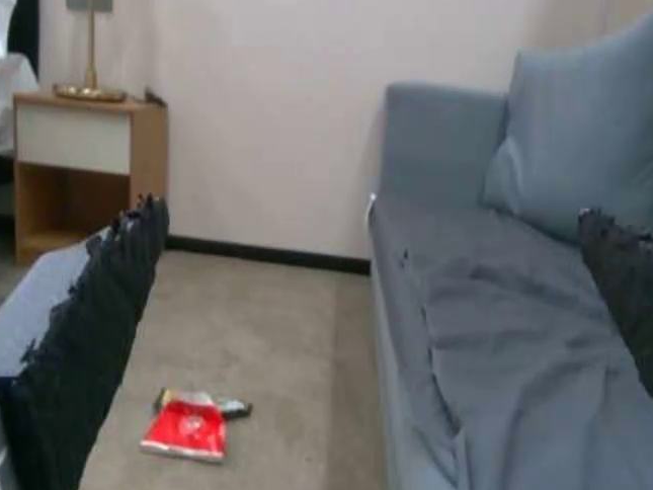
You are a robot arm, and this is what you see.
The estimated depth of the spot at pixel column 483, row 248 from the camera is 1115 mm.
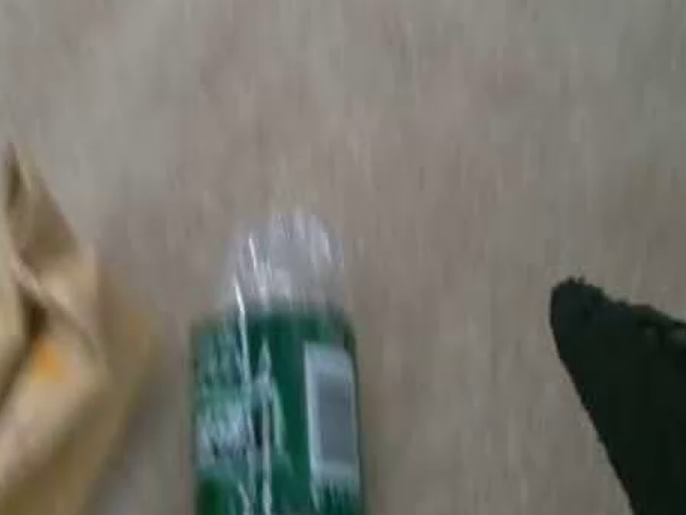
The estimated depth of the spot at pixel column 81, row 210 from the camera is 333 mm.
